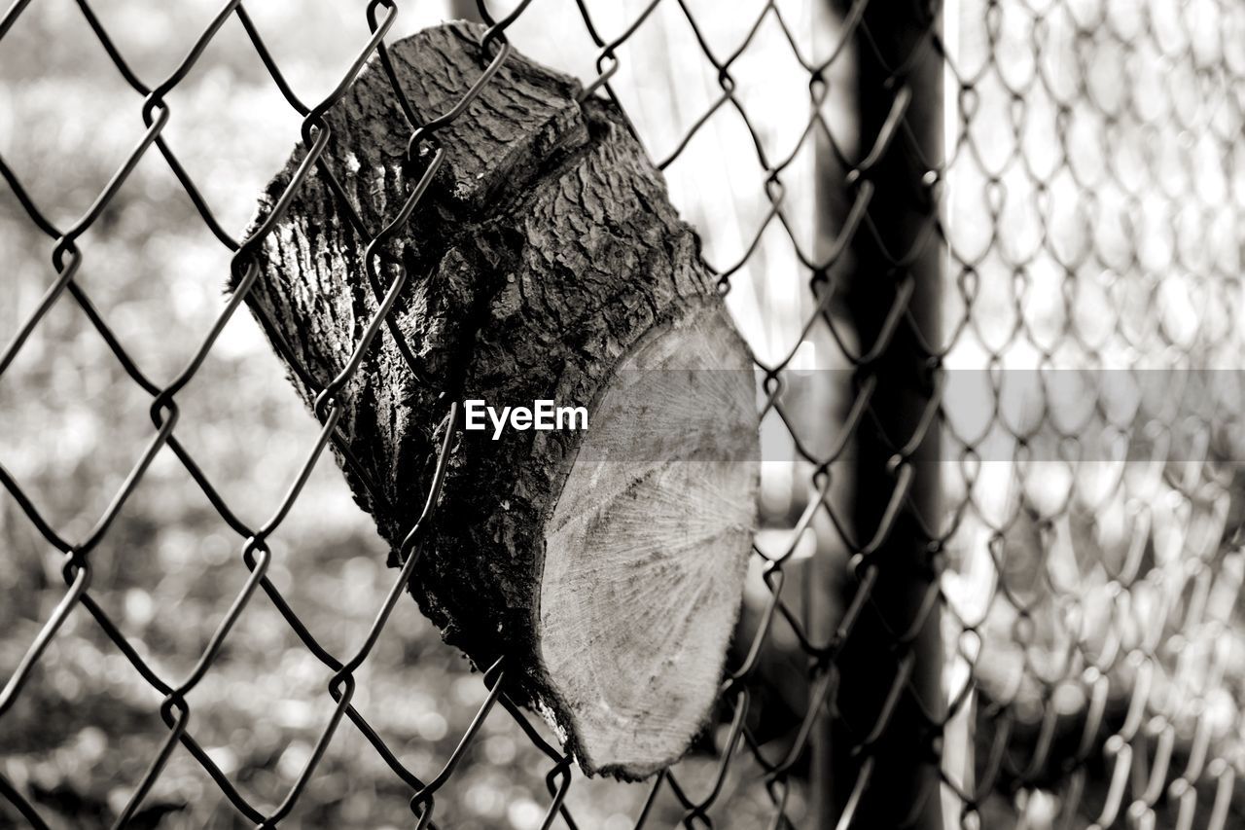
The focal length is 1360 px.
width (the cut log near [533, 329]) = 4.8 inches
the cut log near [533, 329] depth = 15.5 inches
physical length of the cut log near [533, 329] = 9.1 inches
